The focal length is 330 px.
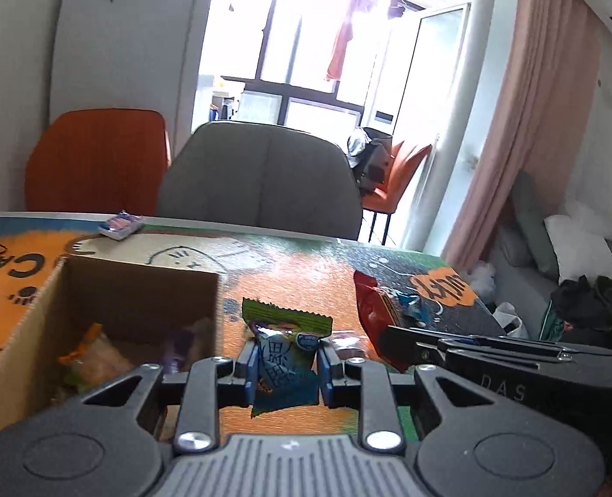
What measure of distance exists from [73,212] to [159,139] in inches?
12.77

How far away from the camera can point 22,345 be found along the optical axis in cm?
15.3

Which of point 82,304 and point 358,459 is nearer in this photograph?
point 358,459

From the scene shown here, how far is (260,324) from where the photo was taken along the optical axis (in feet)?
0.499

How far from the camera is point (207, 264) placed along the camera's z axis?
1.470 feet

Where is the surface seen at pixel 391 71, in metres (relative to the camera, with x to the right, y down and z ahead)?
(0.816, -1.679, 2.662)

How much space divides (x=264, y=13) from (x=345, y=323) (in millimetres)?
3102

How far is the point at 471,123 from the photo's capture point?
5.360 feet

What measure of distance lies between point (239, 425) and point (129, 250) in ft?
1.036

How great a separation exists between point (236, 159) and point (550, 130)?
206.7cm

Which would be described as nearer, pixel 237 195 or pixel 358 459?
pixel 358 459

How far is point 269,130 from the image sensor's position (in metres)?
0.740

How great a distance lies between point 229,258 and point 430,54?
225.6 centimetres

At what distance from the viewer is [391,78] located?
2.687 metres

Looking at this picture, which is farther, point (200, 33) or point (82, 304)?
point (200, 33)

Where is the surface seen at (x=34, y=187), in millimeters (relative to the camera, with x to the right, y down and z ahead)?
(-747, -187, 654)

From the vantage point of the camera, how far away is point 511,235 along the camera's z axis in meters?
1.731

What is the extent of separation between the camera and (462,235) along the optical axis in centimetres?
180.6

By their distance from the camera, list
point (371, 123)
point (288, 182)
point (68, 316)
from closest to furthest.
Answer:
point (68, 316) → point (288, 182) → point (371, 123)

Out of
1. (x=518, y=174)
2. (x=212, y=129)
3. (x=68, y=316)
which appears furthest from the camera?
(x=518, y=174)

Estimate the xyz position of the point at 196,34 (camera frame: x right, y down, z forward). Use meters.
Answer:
(-0.300, -0.616, 0.739)

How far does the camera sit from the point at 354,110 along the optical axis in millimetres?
2983

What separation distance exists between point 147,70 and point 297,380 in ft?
3.167
